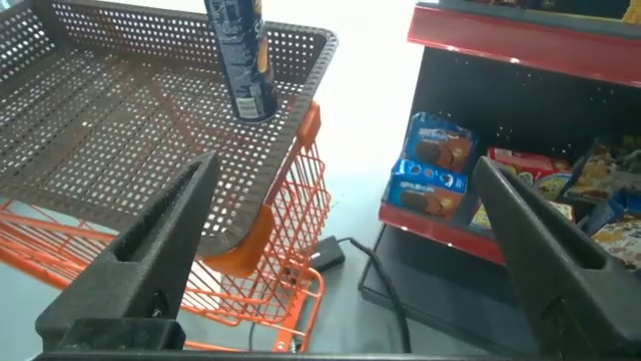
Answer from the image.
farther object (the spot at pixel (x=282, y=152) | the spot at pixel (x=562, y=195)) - the spot at pixel (x=562, y=195)
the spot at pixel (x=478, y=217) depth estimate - 25 inches
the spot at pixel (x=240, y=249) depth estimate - 11 inches
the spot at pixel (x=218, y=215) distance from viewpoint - 14 inches
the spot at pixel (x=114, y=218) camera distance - 11 inches
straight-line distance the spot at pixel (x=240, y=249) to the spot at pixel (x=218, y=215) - 4 inches
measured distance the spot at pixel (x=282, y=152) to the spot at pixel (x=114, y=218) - 6 inches
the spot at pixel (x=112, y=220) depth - 11 inches
